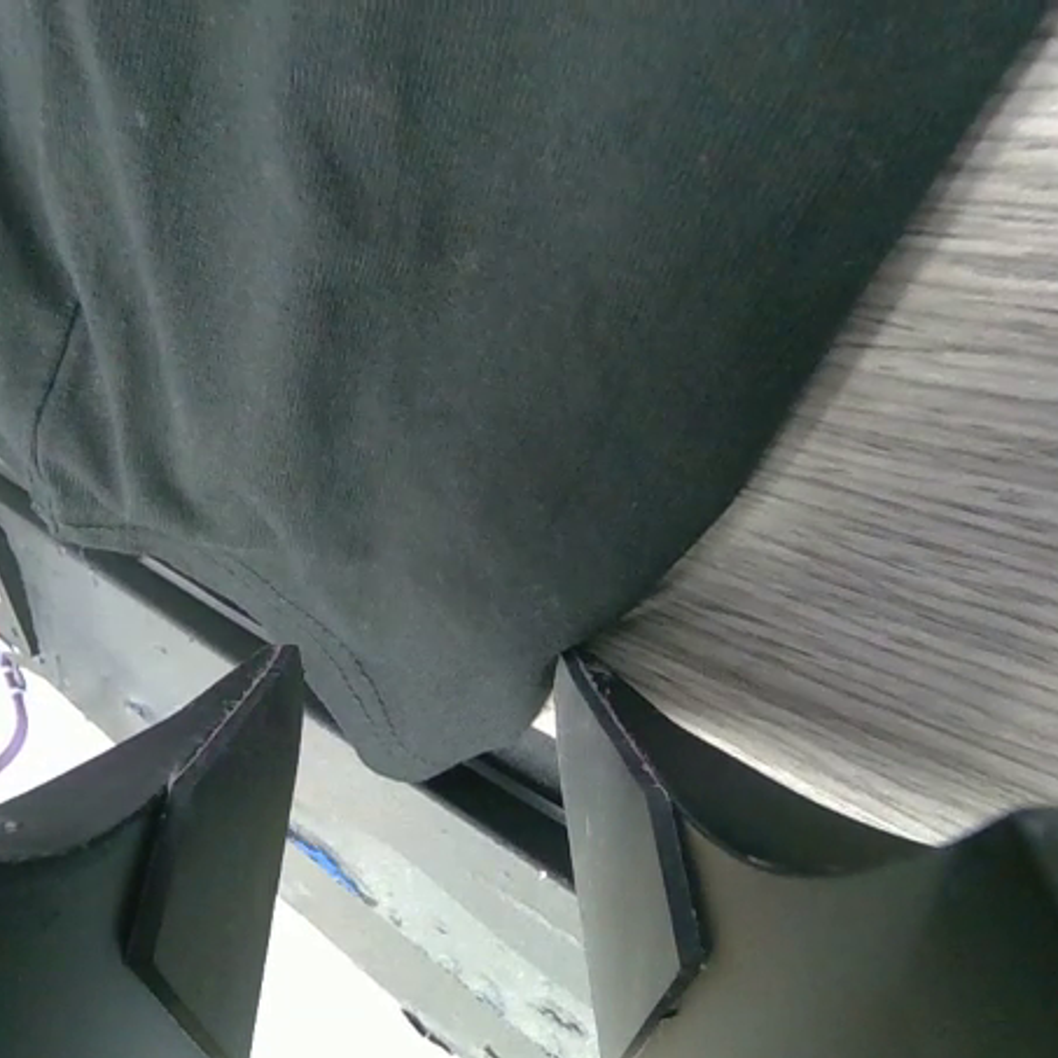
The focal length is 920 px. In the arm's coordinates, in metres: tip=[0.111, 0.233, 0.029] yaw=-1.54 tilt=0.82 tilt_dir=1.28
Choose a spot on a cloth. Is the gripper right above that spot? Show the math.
Cloth: at (395, 316)
Where the gripper would land: (471, 639)
Offset right in the picture: about -0.009 m
Offset up in the picture: about 0.056 m
Picture right, in the arm's axes = (cos(yaw), sin(yaw)) = (cos(-1.54), sin(-1.54)) = (0.031, -1.000)
Picture up, in the arm's axes = (-sin(yaw), cos(yaw)) = (1.000, 0.031)
Move = offset right * picture right + offset up * picture up = -0.009 * (0.031, -1.000) + 0.056 * (1.000, 0.031) = (0.056, 0.011) m
New position = tip + move = (0.111, 0.233) + (0.056, 0.011) = (0.167, 0.244) m
Length of the move = sqrt(0.056^2 + 0.011^2) = 0.057 m
Lined up (within 0.02 m)? 0.057 >= 0.02, so no
